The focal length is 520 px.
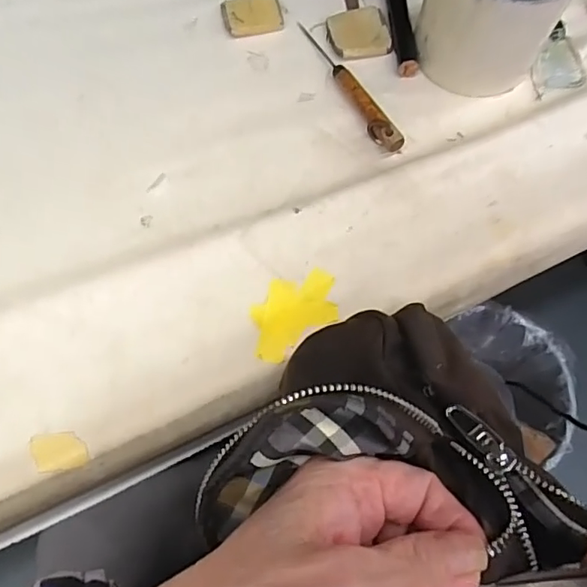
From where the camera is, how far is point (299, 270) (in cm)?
29.0

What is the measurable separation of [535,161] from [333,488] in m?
0.245

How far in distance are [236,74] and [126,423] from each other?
0.744 ft

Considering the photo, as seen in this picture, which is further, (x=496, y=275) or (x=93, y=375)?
(x=496, y=275)

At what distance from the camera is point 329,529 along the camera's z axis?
16.4 cm

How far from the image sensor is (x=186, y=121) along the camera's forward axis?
0.325 metres

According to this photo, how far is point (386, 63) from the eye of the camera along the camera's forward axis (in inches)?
13.27

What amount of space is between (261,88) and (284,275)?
0.432 ft

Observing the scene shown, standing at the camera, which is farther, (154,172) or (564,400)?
(564,400)

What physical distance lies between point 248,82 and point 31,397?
228 millimetres

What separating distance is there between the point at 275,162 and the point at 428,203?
95 millimetres

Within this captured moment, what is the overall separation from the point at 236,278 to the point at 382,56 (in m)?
0.179

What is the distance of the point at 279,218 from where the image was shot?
29.4 centimetres

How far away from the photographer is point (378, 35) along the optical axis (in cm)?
34.0

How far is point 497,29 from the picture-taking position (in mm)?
287

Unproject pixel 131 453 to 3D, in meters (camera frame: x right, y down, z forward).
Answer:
(-0.082, 0.080, 0.261)

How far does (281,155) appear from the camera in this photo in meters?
0.318

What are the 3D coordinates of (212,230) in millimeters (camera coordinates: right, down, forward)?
(-47, -36, 296)

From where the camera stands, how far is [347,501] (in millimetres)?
170

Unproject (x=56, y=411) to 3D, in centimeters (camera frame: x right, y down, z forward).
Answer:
(-11.9, 6.0, 26.1)

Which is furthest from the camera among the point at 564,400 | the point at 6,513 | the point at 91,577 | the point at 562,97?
the point at 564,400

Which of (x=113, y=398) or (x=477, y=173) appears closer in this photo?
(x=113, y=398)

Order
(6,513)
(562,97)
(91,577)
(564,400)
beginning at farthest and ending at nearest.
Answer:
1. (564,400)
2. (562,97)
3. (6,513)
4. (91,577)
